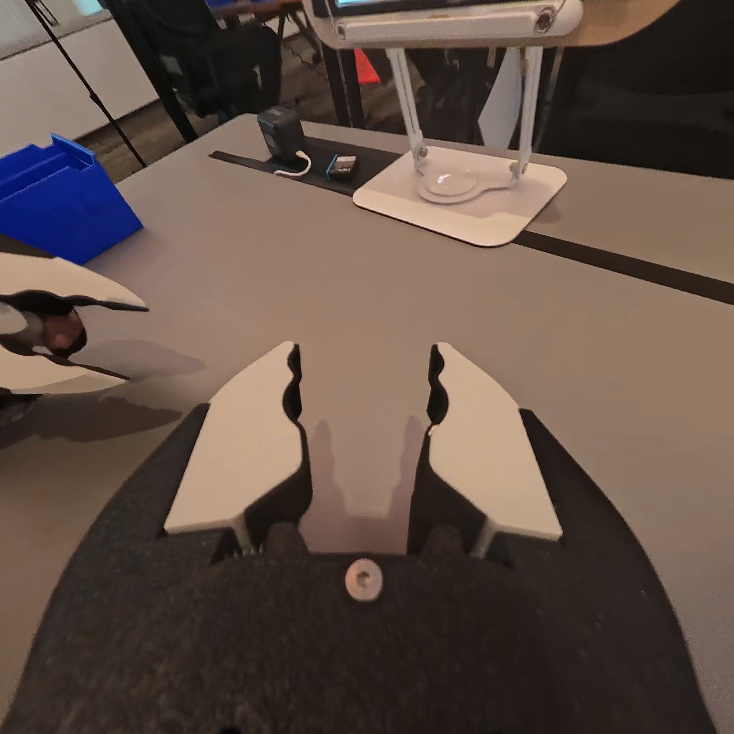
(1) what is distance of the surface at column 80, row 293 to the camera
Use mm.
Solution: 196 millimeters
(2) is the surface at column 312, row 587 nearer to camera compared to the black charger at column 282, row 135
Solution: yep
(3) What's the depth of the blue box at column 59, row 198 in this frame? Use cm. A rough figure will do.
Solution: 40 centimeters
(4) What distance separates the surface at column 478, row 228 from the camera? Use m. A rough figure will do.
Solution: 0.34 meters
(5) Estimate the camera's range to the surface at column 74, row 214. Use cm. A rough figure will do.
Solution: 42 centimeters
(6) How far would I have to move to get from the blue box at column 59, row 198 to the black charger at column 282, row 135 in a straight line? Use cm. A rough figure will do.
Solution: 32 centimeters
